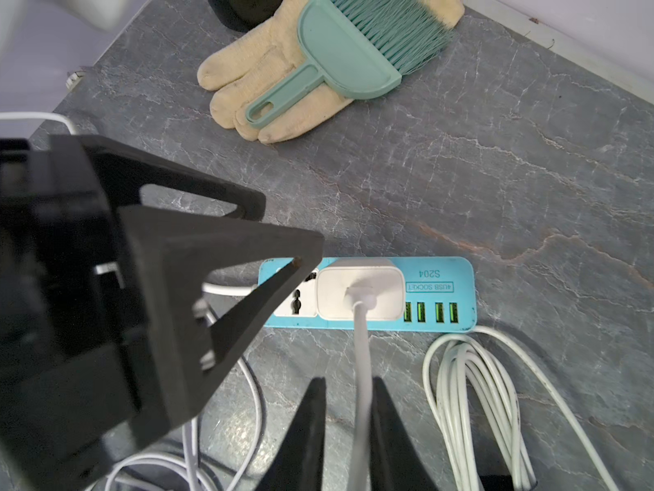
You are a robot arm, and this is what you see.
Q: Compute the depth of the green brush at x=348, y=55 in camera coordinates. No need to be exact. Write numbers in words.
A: twenty-five centimetres
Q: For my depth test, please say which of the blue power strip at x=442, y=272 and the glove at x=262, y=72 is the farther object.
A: the glove
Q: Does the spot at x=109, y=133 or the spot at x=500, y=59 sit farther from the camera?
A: the spot at x=109, y=133
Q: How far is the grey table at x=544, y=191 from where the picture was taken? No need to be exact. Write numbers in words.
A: twenty-one centimetres
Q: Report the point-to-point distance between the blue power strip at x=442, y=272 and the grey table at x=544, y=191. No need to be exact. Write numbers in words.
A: eleven centimetres
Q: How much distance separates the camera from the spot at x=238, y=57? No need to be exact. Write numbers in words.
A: twenty-eight centimetres
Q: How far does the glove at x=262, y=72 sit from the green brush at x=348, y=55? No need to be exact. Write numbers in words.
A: eight centimetres
